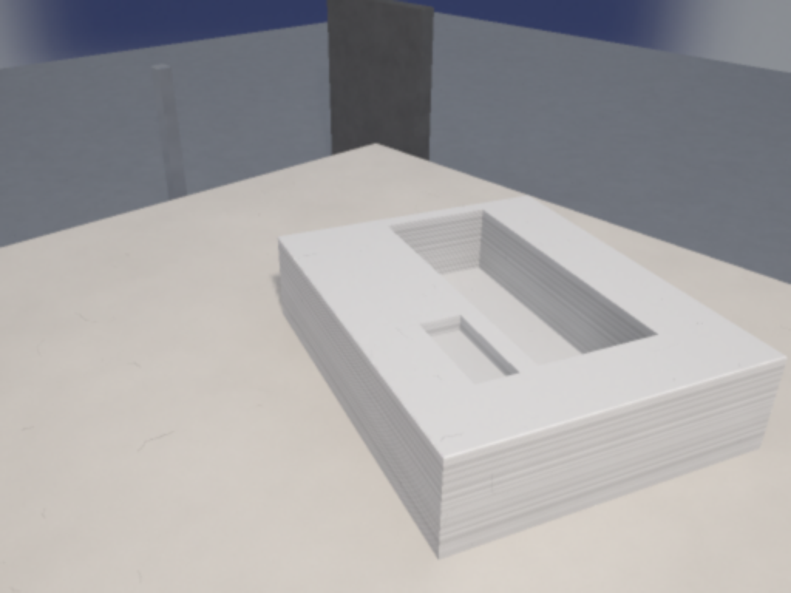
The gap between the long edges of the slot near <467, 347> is 0.018 m.
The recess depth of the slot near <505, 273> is 0.033 m.
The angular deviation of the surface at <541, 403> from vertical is 90°.
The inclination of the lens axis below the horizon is 29°.
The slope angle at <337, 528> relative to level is 0°.
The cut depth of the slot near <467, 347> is 0.007 m.
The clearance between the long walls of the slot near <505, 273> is 0.053 m.
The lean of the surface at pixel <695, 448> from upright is 0°.
